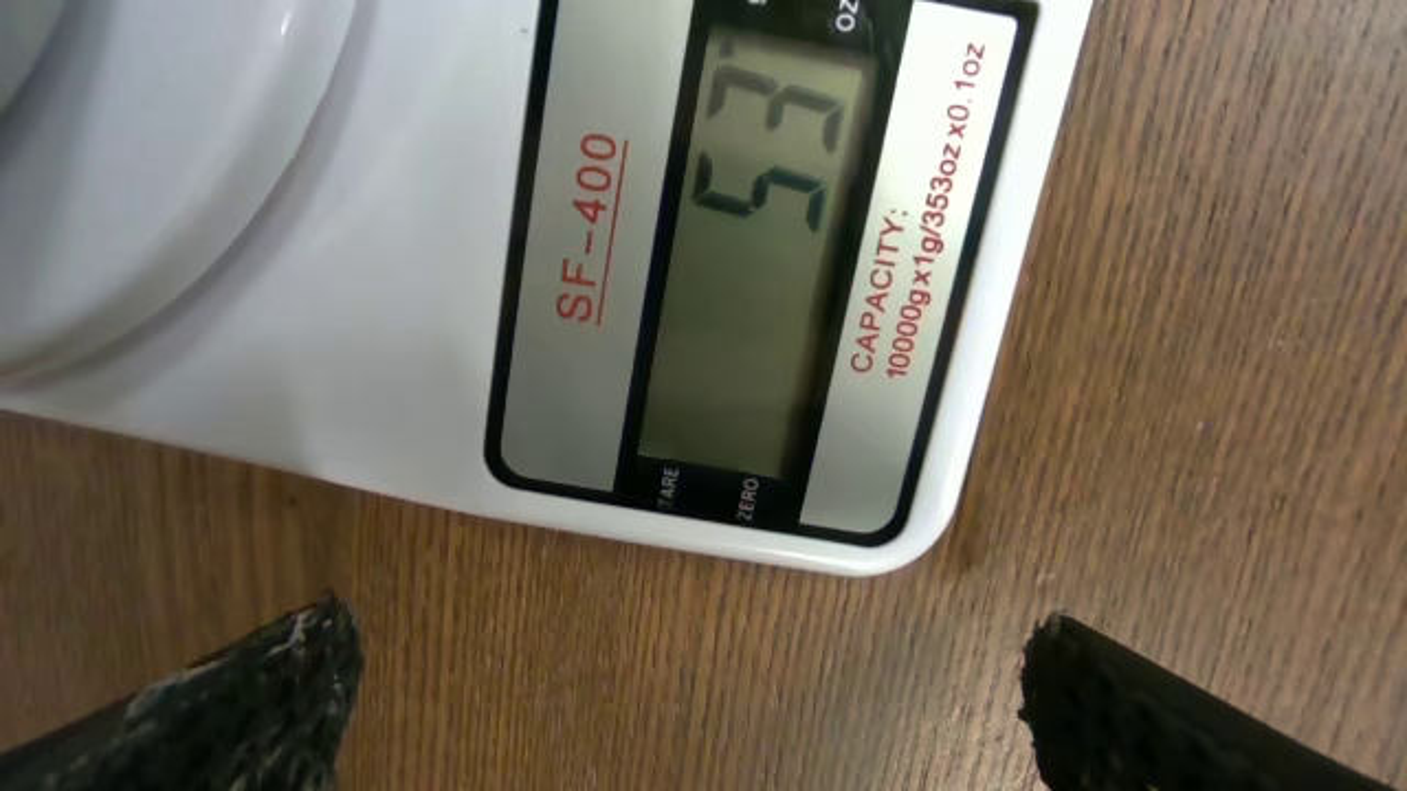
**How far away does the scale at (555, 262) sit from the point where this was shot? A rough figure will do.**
Roughly 9 centimeters from the viewpoint.

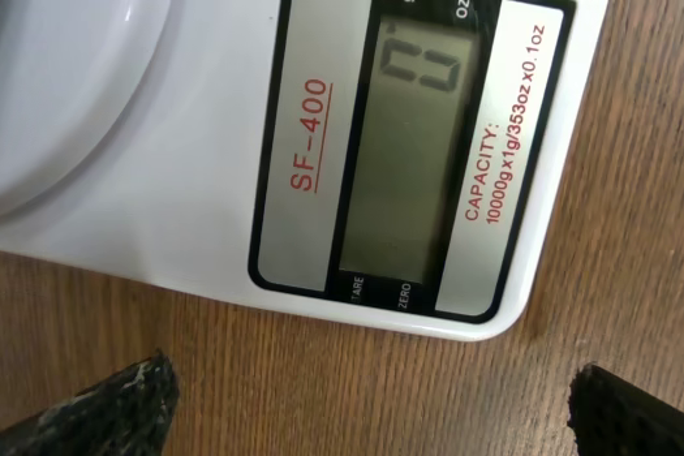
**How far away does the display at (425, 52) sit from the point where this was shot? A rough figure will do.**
Roughly 8 centimeters from the viewpoint.

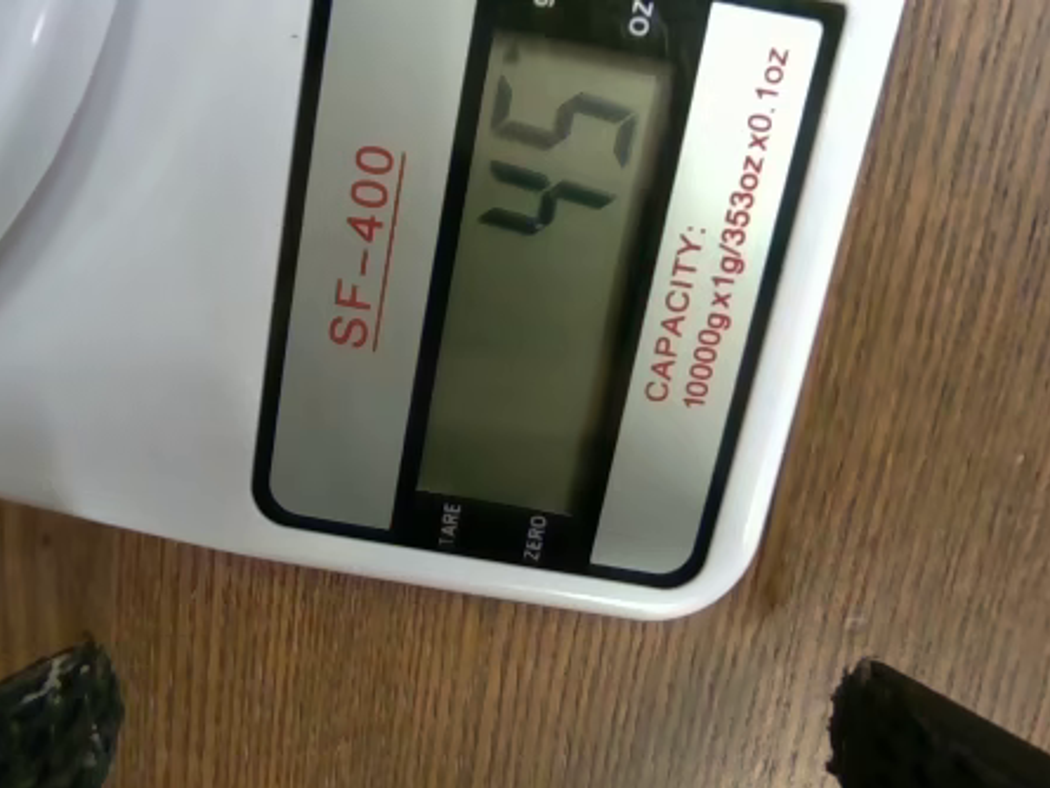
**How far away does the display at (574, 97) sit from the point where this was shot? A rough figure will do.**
Roughly 8 centimeters from the viewpoint.

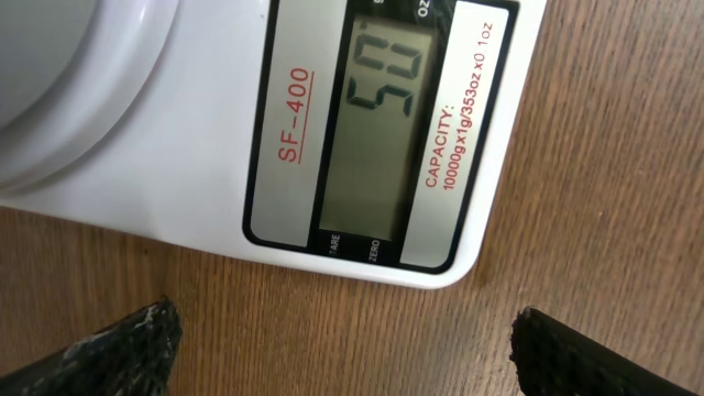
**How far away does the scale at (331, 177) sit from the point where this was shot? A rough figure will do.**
Roughly 9 centimeters from the viewpoint.

